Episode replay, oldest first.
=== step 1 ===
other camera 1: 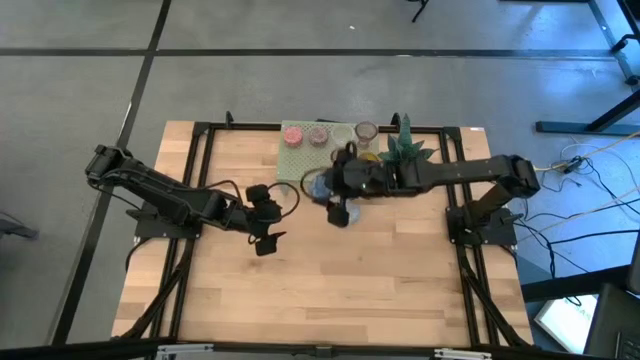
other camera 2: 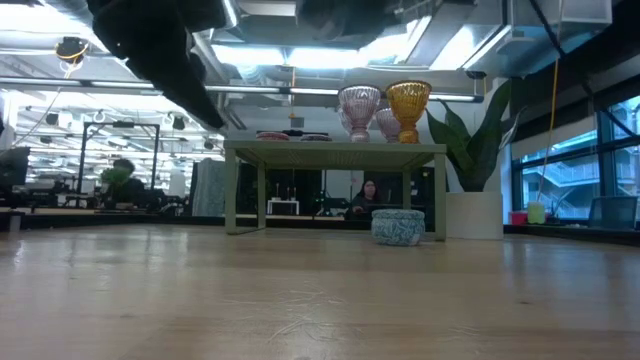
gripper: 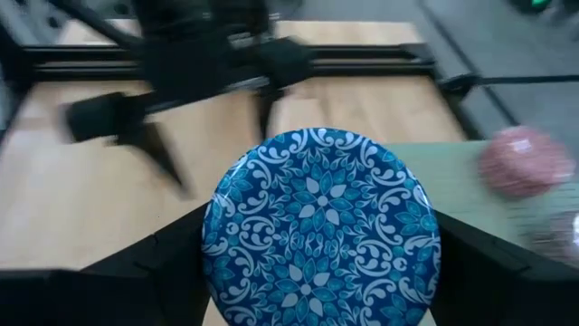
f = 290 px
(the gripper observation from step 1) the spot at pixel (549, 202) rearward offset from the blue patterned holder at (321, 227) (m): 0.203
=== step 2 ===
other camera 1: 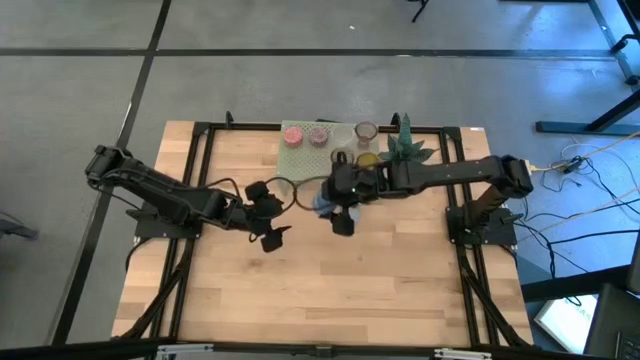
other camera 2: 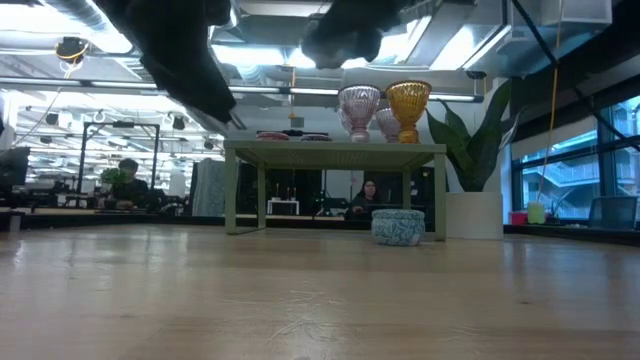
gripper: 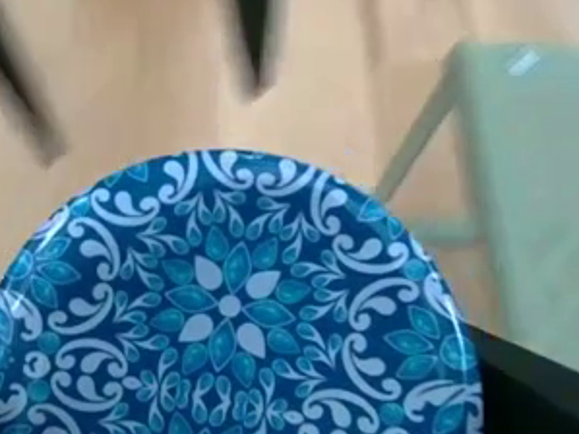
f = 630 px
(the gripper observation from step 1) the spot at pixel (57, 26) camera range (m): 0.555
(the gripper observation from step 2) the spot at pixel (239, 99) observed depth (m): 0.394
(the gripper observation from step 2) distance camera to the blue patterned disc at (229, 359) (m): 0.077
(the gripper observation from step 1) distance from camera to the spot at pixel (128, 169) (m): 0.406
